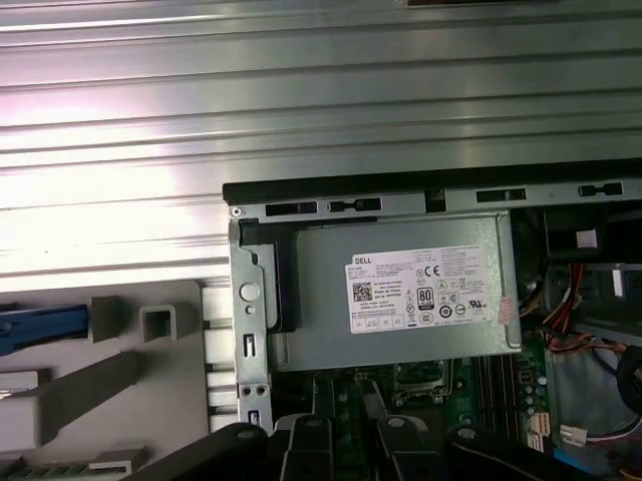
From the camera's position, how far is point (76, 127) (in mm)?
379

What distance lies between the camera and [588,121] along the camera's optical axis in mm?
387

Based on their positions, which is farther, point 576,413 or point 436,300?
point 576,413

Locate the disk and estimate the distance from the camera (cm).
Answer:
[40,326], 27.2 cm

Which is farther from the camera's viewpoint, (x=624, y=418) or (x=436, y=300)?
(x=624, y=418)

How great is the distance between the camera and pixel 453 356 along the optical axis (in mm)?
215

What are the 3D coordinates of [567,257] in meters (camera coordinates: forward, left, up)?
(0.221, -0.138, -0.006)

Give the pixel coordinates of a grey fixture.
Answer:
[110,381]

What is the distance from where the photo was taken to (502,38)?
15.33 inches

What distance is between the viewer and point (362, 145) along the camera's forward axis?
382mm

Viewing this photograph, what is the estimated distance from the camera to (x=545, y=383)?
34.6 cm

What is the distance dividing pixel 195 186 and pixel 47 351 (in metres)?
0.20

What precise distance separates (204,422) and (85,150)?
0.919 ft

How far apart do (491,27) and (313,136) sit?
20.9cm

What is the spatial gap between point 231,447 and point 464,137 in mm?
364

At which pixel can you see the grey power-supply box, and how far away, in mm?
(402,301), 216 mm

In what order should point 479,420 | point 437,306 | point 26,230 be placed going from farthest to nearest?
1. point 26,230
2. point 479,420
3. point 437,306

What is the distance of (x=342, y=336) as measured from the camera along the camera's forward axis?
21.4cm

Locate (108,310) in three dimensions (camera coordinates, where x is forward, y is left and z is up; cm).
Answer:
(34.8, 18.7, -5.7)

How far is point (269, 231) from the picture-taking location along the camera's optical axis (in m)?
0.21
